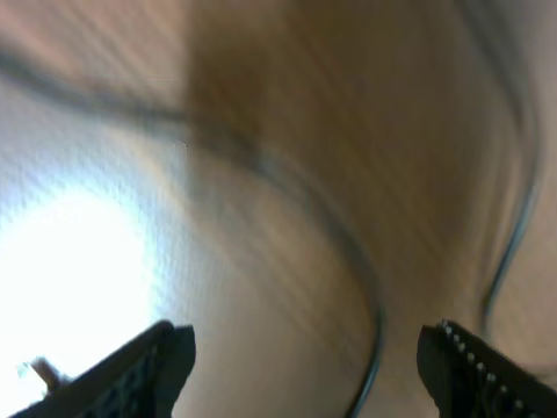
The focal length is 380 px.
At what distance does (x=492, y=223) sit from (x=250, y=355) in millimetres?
136

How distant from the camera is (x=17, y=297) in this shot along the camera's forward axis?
148 mm

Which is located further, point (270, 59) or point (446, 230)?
point (446, 230)

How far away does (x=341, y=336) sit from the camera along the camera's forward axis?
0.606 ft

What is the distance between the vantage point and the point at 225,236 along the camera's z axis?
0.515 feet

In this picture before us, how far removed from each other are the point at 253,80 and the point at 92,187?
70mm

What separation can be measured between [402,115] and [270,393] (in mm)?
145

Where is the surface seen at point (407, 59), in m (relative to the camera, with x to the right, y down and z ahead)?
(0.053, -0.061, 0.149)

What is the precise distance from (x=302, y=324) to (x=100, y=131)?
11.7 cm

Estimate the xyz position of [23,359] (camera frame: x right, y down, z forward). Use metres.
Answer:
(-0.100, 0.060, 0.156)

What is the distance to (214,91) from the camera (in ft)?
0.456

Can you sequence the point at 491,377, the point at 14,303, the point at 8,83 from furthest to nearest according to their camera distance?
the point at 14,303 > the point at 8,83 > the point at 491,377

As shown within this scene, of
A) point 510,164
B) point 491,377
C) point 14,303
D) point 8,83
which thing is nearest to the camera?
point 491,377

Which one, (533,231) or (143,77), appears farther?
(533,231)

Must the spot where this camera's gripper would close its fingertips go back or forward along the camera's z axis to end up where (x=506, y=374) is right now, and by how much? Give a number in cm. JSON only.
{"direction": "back", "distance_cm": 3.1}

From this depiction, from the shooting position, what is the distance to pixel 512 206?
182 mm

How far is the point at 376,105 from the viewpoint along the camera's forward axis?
0.500ft

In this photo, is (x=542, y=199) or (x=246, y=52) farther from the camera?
(x=542, y=199)

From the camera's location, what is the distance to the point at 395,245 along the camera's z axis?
17.5cm

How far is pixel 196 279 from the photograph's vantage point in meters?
0.160

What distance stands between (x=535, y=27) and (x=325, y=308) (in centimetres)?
15.7

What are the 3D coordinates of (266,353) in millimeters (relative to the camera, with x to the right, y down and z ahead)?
(-5, 68, 179)

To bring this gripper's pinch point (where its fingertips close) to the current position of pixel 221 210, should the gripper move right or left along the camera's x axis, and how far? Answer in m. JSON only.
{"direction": "left", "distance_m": 0.029}

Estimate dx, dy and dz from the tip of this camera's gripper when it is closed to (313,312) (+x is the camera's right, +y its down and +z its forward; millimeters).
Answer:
(10, 15, 82)

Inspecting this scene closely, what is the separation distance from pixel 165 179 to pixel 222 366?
0.090m

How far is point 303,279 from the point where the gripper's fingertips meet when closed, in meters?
0.075

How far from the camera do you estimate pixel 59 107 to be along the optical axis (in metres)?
0.132
